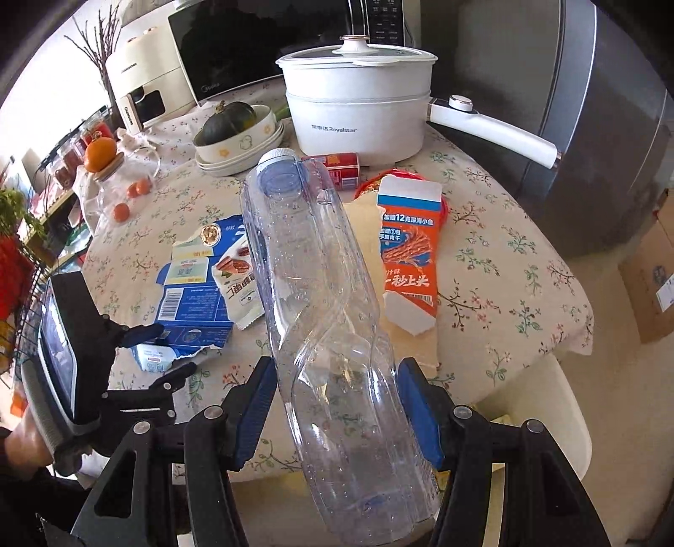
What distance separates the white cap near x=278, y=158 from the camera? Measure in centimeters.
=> ~15.0cm
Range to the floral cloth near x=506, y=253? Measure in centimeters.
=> ~26.2cm
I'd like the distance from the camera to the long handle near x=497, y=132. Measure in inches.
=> ~10.0in
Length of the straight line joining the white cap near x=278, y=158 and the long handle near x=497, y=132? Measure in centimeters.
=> ~31.0cm
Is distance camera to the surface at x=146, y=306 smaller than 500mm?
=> yes
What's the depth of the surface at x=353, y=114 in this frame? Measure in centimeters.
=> ~27.0cm
